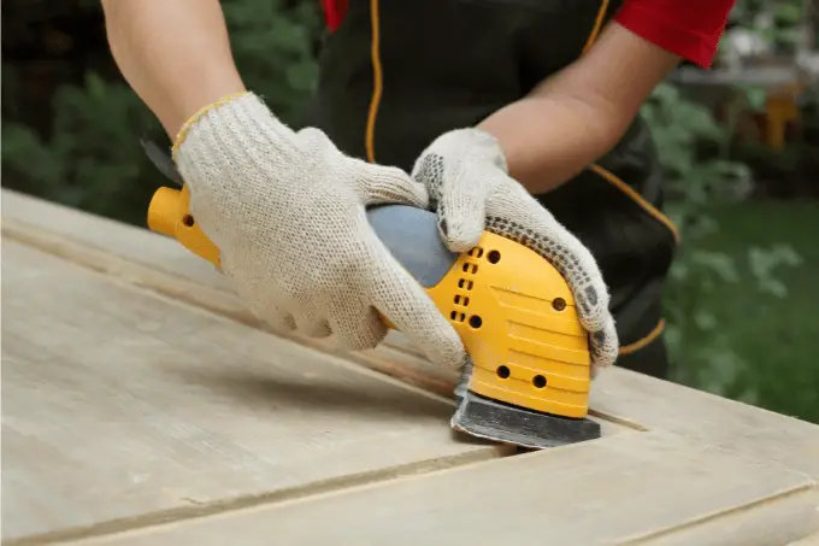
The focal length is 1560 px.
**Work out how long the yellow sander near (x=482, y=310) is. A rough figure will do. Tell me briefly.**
Roughly 0.27 metres at its longest.

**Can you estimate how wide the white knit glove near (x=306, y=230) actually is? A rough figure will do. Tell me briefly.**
0.10 metres, roughly.

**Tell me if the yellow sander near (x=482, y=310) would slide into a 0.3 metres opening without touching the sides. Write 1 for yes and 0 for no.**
1

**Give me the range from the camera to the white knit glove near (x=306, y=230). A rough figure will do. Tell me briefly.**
Somewhere near 0.85 metres.

